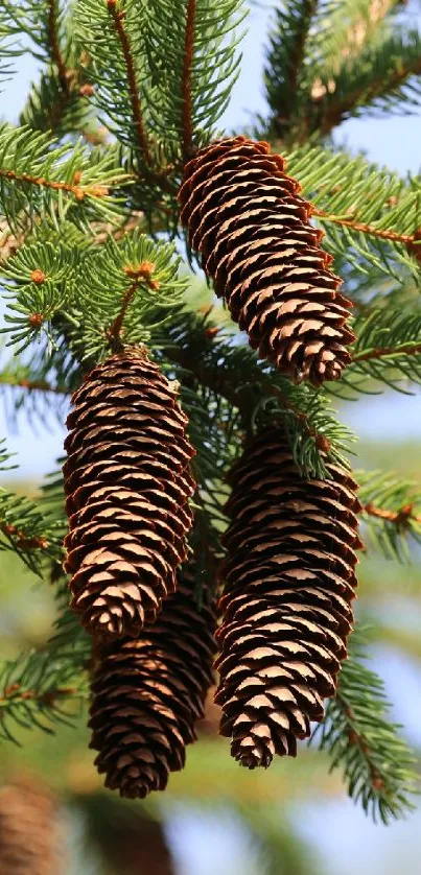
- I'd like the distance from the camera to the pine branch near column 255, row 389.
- 26.2 inches
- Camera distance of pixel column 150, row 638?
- 24.8 inches
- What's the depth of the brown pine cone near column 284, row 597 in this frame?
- 23.3 inches
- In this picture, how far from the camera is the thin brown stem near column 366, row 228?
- 25.2 inches
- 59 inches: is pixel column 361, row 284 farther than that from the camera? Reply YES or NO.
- NO
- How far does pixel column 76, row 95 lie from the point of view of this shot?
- 29.2 inches
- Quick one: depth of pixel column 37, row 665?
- 27.4 inches
